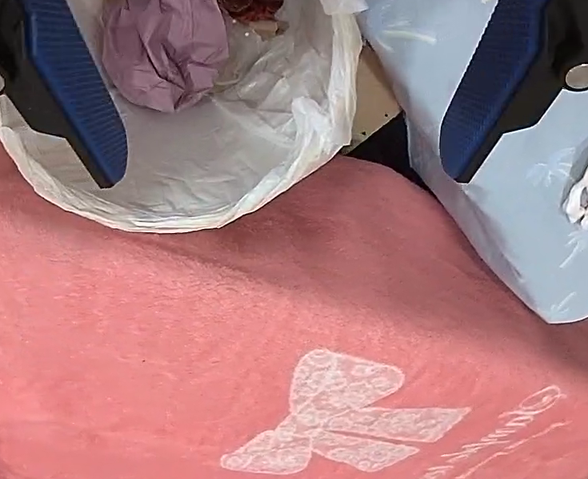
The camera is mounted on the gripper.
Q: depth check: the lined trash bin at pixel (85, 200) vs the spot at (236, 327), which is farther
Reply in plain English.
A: The spot at (236, 327), it's more distant.
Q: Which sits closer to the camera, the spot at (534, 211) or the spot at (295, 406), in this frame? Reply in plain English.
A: The spot at (534, 211) is closer to the camera.
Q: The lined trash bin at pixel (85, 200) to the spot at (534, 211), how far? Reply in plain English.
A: Somewhere around 35.5 cm.
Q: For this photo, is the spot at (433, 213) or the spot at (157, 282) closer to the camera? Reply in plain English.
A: The spot at (157, 282), by the look of it.
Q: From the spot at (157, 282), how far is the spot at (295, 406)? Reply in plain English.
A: Estimated: 20.7 cm.
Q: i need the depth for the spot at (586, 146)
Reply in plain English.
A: The spot at (586, 146) sits about 33.1 cm away.
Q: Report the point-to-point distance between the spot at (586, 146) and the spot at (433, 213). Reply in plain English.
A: Roughly 23.3 cm.
